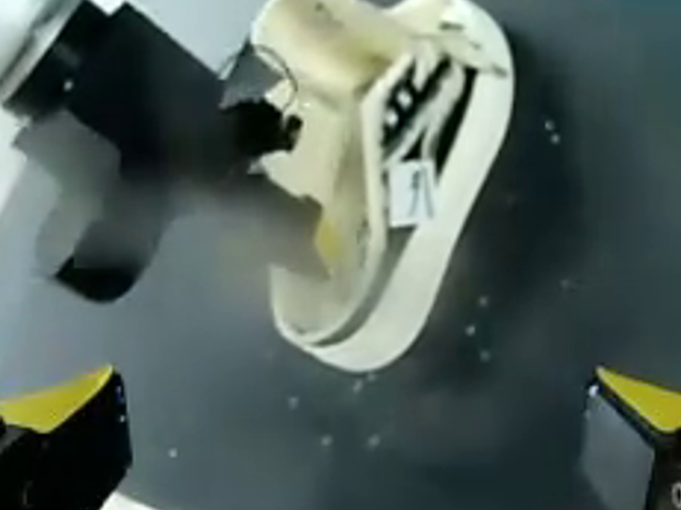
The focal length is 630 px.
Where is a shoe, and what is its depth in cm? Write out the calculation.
Location: (372, 178)
Edges: (383, 7), (383, 367)
Size in pixels = 367 - 7 = 360 px
True size ~ 20.2 cm
Depth = focal length * true size / size in pixels = 630 * 20.2 / 360 = 35.4 cm
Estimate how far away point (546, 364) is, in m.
0.290
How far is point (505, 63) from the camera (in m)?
0.383
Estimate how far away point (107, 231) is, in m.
0.227
